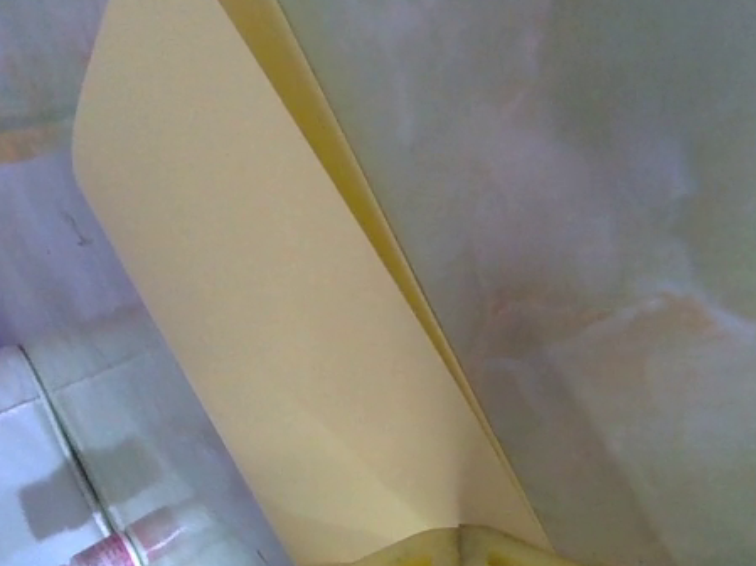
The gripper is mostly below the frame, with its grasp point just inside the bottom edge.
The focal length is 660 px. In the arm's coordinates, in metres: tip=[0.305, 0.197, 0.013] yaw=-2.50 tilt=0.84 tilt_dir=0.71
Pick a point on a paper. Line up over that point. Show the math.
Paper: pixel (356, 440)
Spot straight below the gripper: (474, 549)
Offset right in the image ≈ -0.027 m
Offset up in the image ≈ 0.006 m
Image right, in the arm's axes = (cos(yaw), sin(yaw)) = (cos(-2.50), sin(-2.50)) = (-0.801, -0.598)
Image up, in the arm's axes = (-sin(yaw), cos(yaw)) = (0.598, -0.801)
Move = offset right * image right + offset up * image up = -0.027 * (-0.801, -0.598) + 0.006 * (0.598, -0.801) = (0.025, 0.011) m
New position = tip + move = (0.305, 0.197) + (0.025, 0.011) = (0.330, 0.208) m
Distance to move = sqrt(0.025^2 + 0.011^2) = 0.027 m
Lined up before moving (within 0.02 m)? 0.027 >= 0.02, so no
